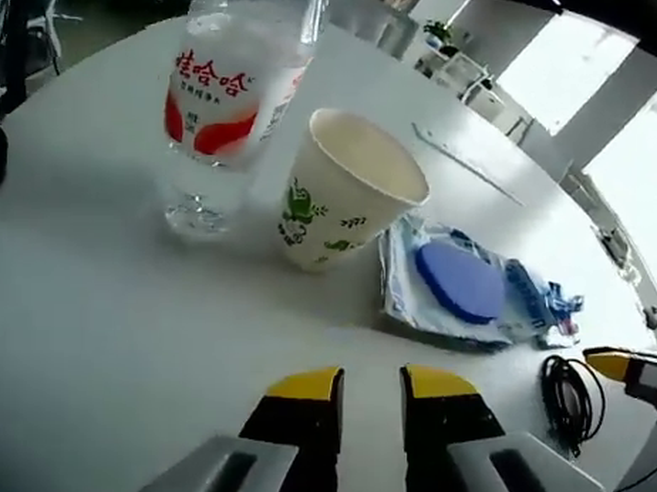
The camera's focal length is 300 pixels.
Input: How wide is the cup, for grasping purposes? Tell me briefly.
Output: roughly 0.084 m
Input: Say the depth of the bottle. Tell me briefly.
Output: Roughly 0.076 m from the viewpoint.
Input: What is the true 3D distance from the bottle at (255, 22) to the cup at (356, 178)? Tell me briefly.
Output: It comes to 0.076 m.
